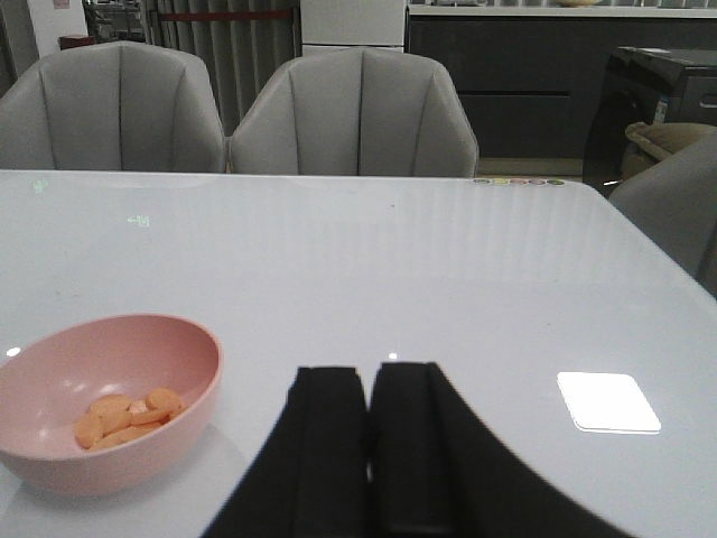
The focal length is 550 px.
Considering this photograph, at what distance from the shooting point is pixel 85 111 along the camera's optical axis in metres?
1.13

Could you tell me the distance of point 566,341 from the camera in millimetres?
465

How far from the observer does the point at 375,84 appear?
3.639ft

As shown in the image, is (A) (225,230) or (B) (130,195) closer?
(A) (225,230)

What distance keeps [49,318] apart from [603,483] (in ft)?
1.49

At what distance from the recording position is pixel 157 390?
0.38m

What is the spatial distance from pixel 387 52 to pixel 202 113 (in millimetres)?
393

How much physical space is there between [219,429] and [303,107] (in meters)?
0.84

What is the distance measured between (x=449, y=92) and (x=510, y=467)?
3.429 feet

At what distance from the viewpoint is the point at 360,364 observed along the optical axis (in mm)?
432

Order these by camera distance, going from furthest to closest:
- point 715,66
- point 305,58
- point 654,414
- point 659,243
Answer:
point 715,66, point 305,58, point 659,243, point 654,414

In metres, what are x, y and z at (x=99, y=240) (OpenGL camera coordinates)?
(-0.299, 0.019, -0.648)

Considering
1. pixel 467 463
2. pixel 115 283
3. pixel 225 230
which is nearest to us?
pixel 467 463

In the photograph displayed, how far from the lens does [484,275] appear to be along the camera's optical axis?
0.57 m

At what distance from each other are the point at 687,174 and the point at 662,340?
361mm

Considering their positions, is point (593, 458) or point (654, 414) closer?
point (593, 458)

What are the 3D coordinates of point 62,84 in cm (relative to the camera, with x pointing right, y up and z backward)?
(-58.4, 34.2, -111.0)

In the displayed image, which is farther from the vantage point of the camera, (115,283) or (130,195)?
(130,195)

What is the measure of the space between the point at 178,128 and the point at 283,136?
8.19 inches

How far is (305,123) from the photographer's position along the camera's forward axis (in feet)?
3.64

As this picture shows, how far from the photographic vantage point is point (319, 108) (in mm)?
1110

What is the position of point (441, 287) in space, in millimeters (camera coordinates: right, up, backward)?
(86, -31, -549)

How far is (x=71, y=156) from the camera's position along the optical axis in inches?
44.72
